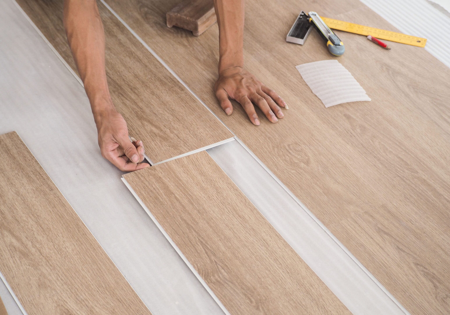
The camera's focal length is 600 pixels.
Find the depth of the small foam scrap at (332, 83). Answer: Somewhere near 1.38 m.
What's the overall length of the small foam scrap at (332, 83)? Answer: around 0.18 m
